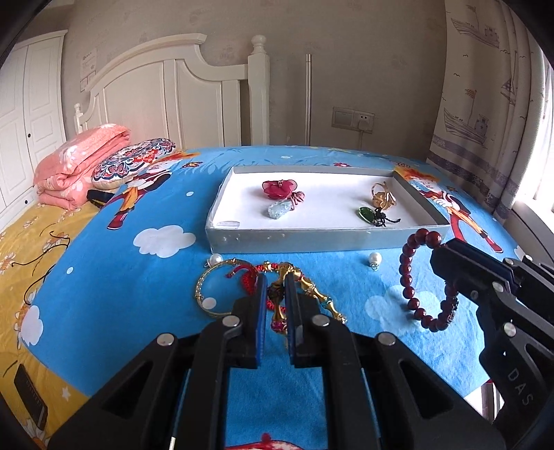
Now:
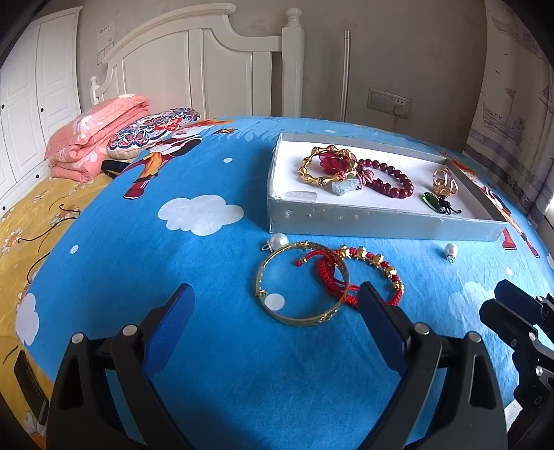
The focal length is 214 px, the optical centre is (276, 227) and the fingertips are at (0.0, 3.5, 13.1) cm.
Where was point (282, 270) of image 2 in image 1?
[217, 281]
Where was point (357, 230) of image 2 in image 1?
[283, 247]
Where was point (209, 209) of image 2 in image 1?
[171, 237]
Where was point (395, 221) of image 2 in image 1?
[316, 237]
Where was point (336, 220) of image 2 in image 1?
[265, 240]
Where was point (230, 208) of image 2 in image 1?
[186, 235]
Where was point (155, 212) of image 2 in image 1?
[131, 240]
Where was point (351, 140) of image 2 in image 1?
[298, 166]
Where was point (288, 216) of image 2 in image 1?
[226, 240]
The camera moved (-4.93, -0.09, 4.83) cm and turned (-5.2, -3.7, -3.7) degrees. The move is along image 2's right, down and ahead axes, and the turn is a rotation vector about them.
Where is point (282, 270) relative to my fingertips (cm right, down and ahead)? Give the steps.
Match in image 1: (217, 281)
Lens distortion: too large to triangulate
Depth ≈ 14.7 cm
Right of the camera = (x - centre x) × depth / focal length = (282 - 276) × 14.7 / 214 = 0.4 cm
Down from the camera = (y - centre y) × depth / focal length = (270 - 227) × 14.7 / 214 = 3.0 cm
From the fingertips = (right, down, depth) - fingertips = (0.4, 3.0, 14.7) - (0.0, 3.5, 13.1) = (0.4, -0.5, 1.6) cm
Between the fingers? no
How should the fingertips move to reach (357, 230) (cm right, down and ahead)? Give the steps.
Match in image 1: (283, 247)
Lens distortion: too large to triangulate
Depth ≈ 16.5 cm
Right of the camera ≈ 6.6 cm
Down from the camera ≈ 0.2 cm
From the fingertips = (right, down, depth) - fingertips = (6.6, 0.2, 16.5) - (0.0, 3.5, 13.1) = (6.6, -3.3, 3.4) cm
Between the fingers? no
